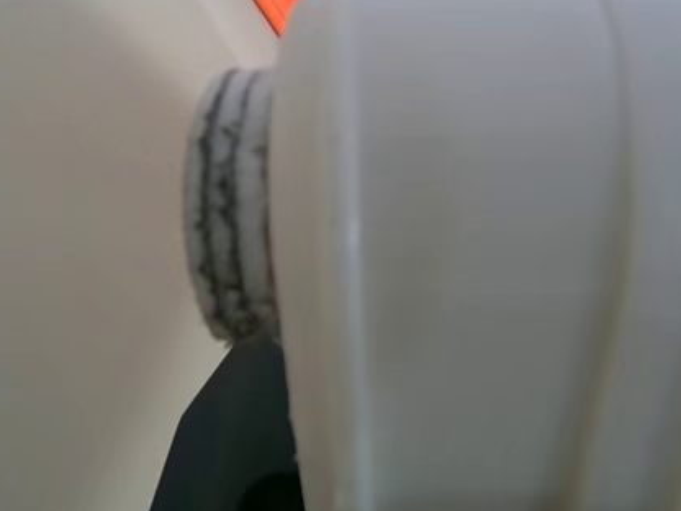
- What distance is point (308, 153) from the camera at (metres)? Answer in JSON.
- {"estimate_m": 0.056}
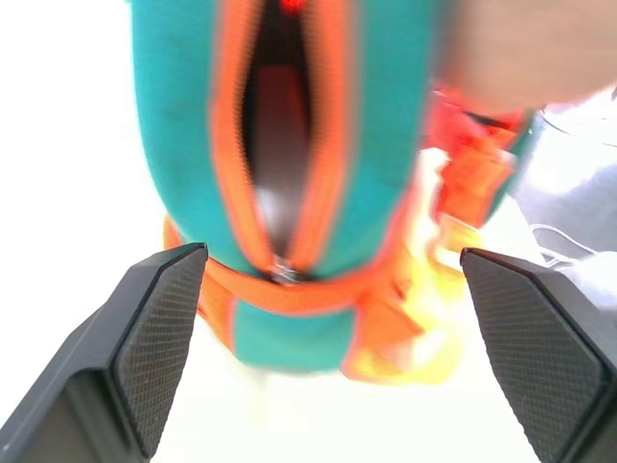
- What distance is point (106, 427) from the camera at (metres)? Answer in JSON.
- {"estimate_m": 0.060}
